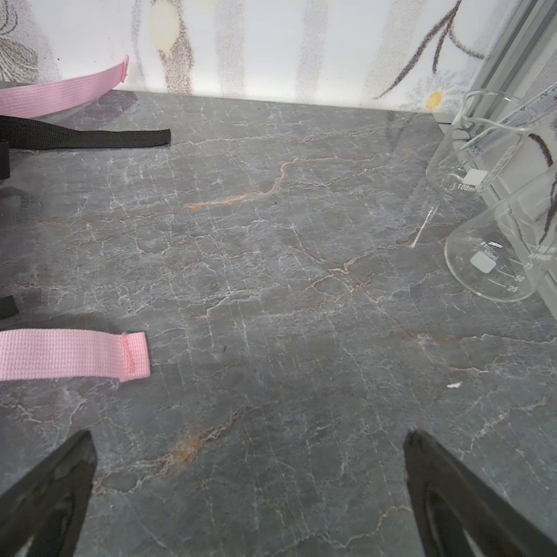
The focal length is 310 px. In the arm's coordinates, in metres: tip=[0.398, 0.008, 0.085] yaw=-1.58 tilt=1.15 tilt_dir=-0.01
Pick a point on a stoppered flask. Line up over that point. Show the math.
Stoppered flask: at (504, 251)
Going straight down, the gripper lands at: (244, 488)
Offset right in the picture ≈ 0.205 m
Offset up in the picture ≈ 0.151 m
Picture right, in the arm's axes = (cos(yaw), sin(yaw)) = (cos(-1.58), sin(-1.58)) = (-0.009, -1.000)
Picture up, in the arm's axes = (-sin(yaw), cos(yaw)) = (1.000, -0.009)
Move = offset right × picture right + offset up × picture up = 0.205 × (-0.009, -1.000) + 0.151 × (1.000, -0.009) = (0.149, -0.206) m
Goal = tip + move = (0.398, 0.008) + (0.149, -0.206) = (0.547, -0.198) m
Distance to move = √(0.149² + (-0.206)²) = 0.254 m
Already lined up (within 0.02 m)? 0.254 ≥ 0.02, so no
